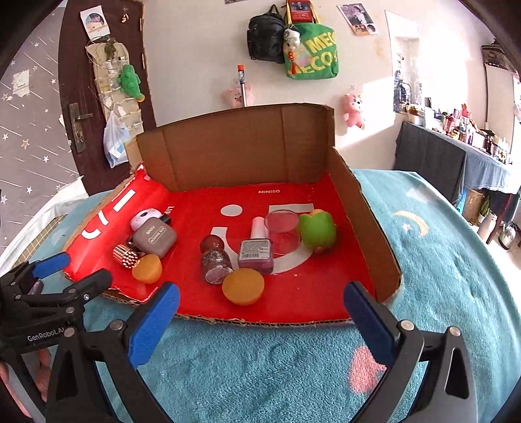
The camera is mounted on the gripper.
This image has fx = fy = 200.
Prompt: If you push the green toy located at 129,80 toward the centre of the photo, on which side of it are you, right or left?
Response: left

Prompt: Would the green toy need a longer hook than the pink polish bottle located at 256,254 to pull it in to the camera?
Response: yes

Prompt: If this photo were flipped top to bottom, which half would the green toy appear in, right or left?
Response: left

